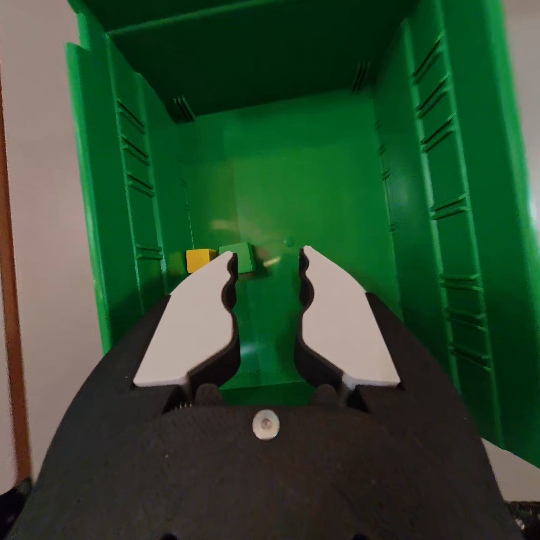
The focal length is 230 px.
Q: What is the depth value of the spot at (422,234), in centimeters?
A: It's 16.5 centimeters away.
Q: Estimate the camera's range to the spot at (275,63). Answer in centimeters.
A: It's 17.4 centimeters away.
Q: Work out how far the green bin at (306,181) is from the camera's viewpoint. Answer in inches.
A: Roughly 8.2 inches.
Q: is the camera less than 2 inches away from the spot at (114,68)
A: No
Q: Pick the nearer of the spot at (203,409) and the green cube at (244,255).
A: Closer: the spot at (203,409)
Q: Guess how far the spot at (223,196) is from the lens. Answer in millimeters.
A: I'd estimate 213 millimeters.
